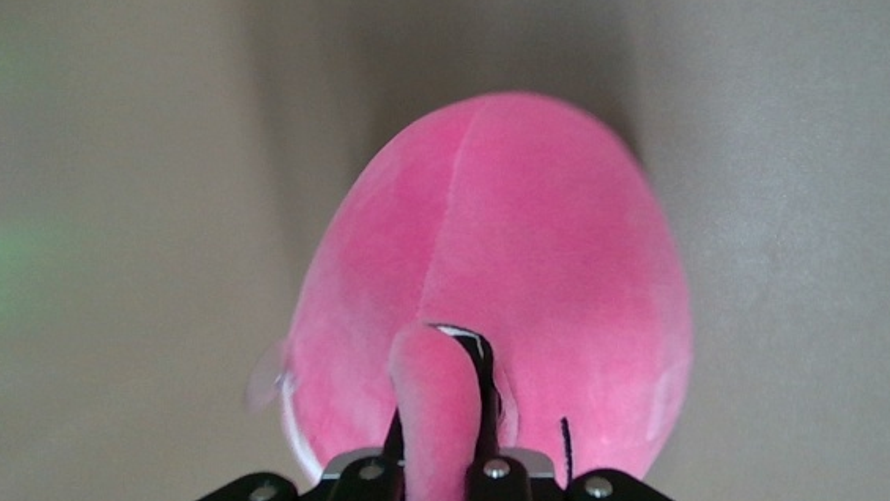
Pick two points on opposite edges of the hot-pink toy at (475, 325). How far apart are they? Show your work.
Real size ≈ 18.8 cm
Edges: (286, 424), (667, 227)
Apparent size = √((667 − 286)² + (424 − 227)²) = 429 px
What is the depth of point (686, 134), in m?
0.294
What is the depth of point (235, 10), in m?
0.352
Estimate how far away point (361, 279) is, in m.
0.209
